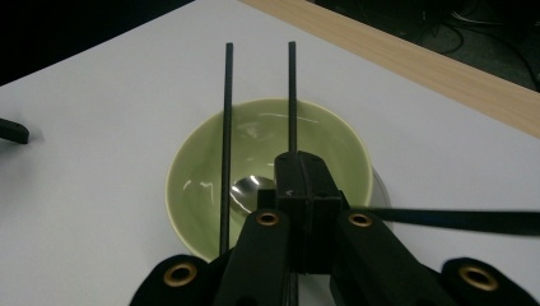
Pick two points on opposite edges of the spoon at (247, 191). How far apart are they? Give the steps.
Physical span: about 3.3 cm
Edge pixels: (233, 210), (261, 176)
Span in the image = sqrt((261 - 233)^2 + (210 - 176)^2) = 44 px
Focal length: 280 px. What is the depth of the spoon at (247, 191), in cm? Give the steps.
Depth = focal length * physical span / span in the image = 280 * 3.3 / 44 = 21.0 cm
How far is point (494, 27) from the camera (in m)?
1.493
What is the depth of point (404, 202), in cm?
21.9
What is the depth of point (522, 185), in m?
0.219
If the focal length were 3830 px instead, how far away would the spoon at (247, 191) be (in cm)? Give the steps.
Depth = focal length * physical span / span in the image = 3830 * 3.3 / 44 = 287.2 cm
